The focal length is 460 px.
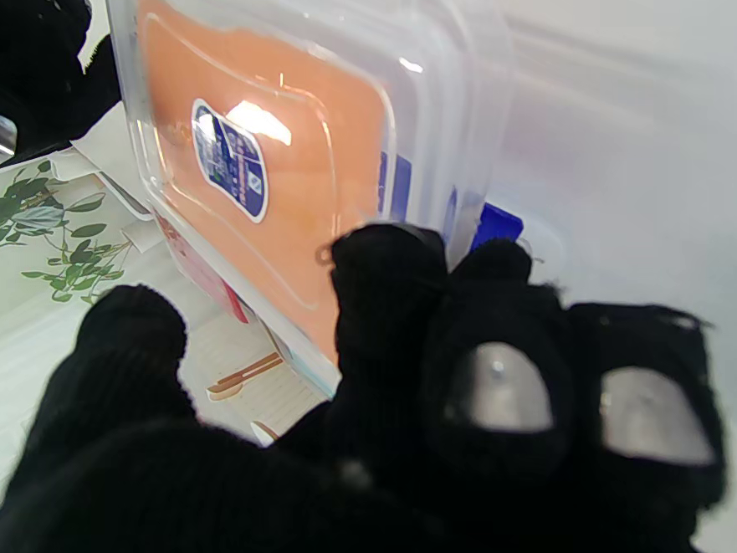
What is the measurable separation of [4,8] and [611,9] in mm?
243

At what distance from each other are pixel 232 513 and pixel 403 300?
1.56 inches

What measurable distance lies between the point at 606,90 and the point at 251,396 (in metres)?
0.655

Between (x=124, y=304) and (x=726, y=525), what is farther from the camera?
(x=726, y=525)

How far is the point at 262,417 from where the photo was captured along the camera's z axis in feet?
2.218

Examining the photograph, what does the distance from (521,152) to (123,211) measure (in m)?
0.989

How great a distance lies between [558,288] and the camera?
21.8 centimetres

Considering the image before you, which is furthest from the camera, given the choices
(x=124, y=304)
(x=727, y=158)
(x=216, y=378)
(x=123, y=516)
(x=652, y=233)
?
(x=216, y=378)

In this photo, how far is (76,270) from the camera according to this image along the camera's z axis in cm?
87.7

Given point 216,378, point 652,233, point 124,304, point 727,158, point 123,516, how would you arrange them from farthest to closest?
point 216,378
point 652,233
point 727,158
point 124,304
point 123,516

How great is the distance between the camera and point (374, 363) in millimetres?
76

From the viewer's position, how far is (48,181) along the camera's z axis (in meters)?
1.035

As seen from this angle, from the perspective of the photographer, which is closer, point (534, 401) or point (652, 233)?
point (534, 401)

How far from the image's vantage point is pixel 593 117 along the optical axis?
0.521ft

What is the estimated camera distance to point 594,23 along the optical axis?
0.141 metres

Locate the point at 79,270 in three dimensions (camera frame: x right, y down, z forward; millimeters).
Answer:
(-542, -12, 877)

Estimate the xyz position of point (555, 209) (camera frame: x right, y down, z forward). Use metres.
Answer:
(0.081, -0.029, 0.193)

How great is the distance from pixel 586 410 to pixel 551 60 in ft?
0.453

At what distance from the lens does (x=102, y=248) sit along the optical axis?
91.3 cm

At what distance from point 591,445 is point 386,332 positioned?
34mm

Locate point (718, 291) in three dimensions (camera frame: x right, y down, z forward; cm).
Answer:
(13.1, 0.6, 16.4)

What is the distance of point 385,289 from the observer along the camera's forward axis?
7.7 cm
